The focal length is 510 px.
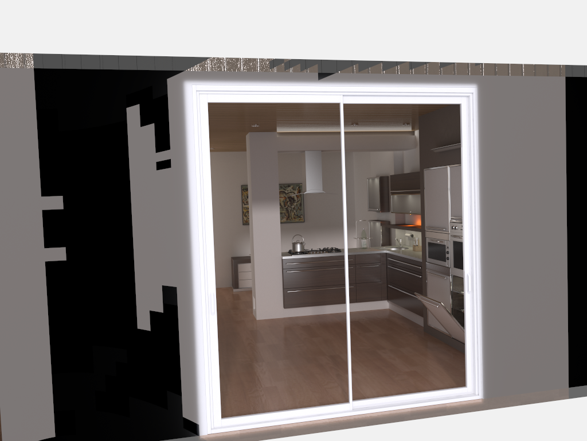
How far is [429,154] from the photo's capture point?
6.10m

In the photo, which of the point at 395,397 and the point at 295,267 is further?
the point at 295,267

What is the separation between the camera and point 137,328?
3.69 meters

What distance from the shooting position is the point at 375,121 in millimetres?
6619

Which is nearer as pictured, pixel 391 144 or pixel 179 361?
pixel 179 361

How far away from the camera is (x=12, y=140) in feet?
11.4

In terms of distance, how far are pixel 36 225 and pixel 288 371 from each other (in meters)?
2.81

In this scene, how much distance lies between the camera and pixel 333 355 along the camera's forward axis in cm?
562

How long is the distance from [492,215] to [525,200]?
0.34 meters

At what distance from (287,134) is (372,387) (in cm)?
399

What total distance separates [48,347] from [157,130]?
171cm

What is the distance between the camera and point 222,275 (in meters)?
10.2

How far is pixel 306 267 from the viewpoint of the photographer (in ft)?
24.3

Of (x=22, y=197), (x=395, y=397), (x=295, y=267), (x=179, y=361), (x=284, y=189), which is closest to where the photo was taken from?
(x=22, y=197)

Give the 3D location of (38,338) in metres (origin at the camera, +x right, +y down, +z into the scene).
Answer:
(-1.78, 0.82, 3.55)

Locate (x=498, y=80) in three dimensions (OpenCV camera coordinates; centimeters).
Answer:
(170, -116, 421)

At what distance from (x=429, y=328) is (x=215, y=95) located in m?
4.08

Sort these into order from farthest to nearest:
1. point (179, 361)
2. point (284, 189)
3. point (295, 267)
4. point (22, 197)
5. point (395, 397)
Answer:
1. point (284, 189)
2. point (295, 267)
3. point (395, 397)
4. point (179, 361)
5. point (22, 197)

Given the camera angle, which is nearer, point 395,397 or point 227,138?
point 395,397

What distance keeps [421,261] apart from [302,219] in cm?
424

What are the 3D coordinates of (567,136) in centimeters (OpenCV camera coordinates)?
(235, -72, 437)

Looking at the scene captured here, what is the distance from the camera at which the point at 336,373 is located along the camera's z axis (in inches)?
198

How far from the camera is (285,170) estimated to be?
10362 mm
